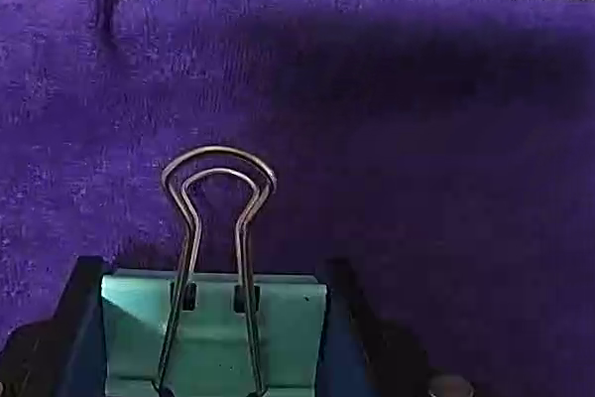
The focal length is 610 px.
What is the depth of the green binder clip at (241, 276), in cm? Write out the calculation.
Real size ≈ 3.8 cm
Opposite edges: (109, 273), (315, 278)
Apparent size = √((315 - 109)² + (278 - 273)²) = 206 px
Depth = focal length · real size / apparent size = 610 · 3.8 / 206 = 11.3 cm
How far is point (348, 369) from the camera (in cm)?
8.8
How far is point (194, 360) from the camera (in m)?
0.11
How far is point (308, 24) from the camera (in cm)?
13.9
